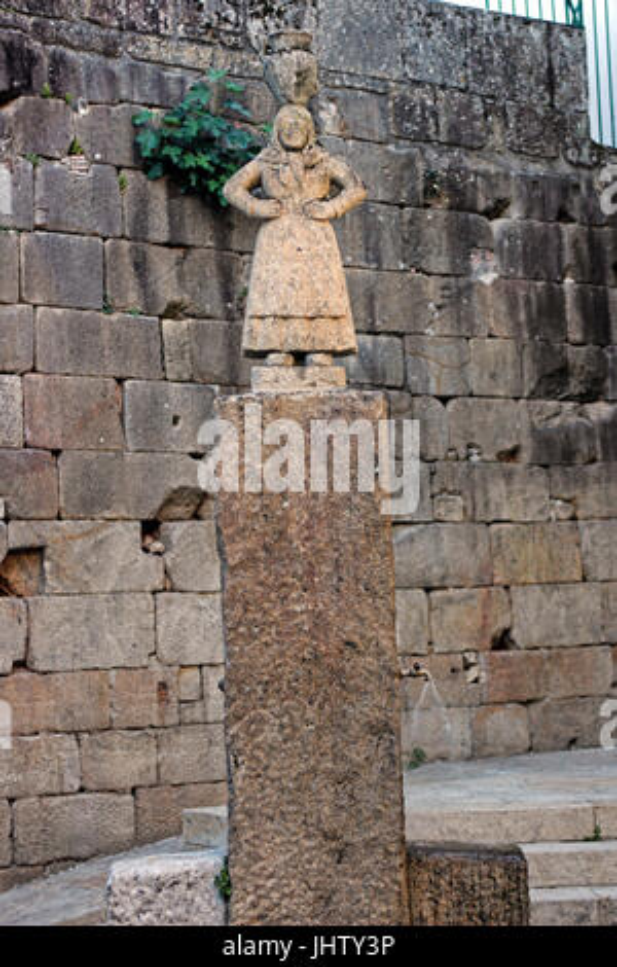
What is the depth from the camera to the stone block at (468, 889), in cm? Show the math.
Edge pixels: (407, 884), (529, 884)
Physical size parallel to the image plane ≈ 38.6 cm
Size in pixels = 529 - 407 = 122 px
Focal length ≈ 1450 px
Distance = focal length × physical size / size in pixels = 1450 × 38.6 / 122 = 458.8 cm
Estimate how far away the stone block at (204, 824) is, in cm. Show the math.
Edge pixels: (181, 826), (227, 826)
Physical size parallel to the image plane ≈ 24.5 cm
Size in pixels = 227 - 181 = 46 px
Distance = focal length × physical size / size in pixels = 1450 × 24.5 / 46 = 772.3 cm
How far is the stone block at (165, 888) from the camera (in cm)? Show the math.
Edge pixels: (106, 898), (222, 899)
Physical size parallel to the image plane ≈ 37.6 cm
Size in pixels = √((222 - 106)² + (899 - 898)²) = 116 px
Distance = focal length × physical size / size in pixels = 1450 × 37.6 / 116 = 470.0 cm
